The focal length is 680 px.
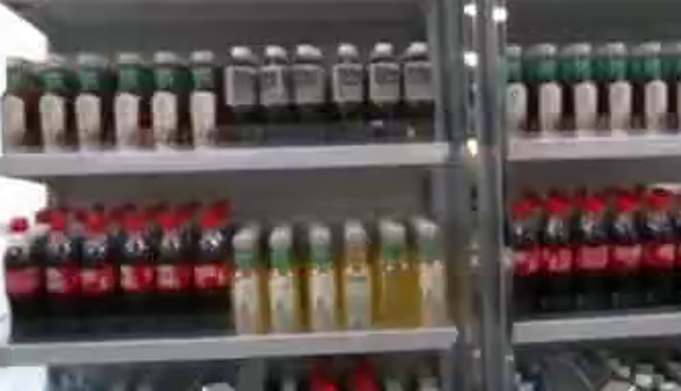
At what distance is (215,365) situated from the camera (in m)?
1.514

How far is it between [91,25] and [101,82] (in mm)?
299

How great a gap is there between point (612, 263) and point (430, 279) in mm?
374

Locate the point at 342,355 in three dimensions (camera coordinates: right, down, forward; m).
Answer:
(0.006, 0.352, 1.488)

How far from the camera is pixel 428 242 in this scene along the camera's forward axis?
4.359 ft

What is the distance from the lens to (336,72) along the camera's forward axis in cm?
135.3

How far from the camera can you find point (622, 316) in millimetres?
1311

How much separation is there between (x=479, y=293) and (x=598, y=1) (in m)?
0.709

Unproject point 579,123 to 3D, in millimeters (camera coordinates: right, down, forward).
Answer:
(491, -146, 1367)

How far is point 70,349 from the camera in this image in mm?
1263

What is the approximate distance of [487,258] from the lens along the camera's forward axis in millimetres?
1217

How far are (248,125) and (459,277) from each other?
514 millimetres

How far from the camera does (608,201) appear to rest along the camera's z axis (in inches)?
54.62

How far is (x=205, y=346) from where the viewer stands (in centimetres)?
127.1

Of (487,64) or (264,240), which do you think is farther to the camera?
(264,240)

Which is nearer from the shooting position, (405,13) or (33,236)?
(33,236)

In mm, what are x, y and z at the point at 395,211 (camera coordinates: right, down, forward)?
(131, 39, 1589)

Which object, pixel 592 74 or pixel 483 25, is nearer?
pixel 483 25

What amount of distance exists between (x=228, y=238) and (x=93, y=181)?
0.452 metres

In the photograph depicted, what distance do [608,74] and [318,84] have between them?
0.600 meters

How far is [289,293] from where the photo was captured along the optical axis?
4.288ft
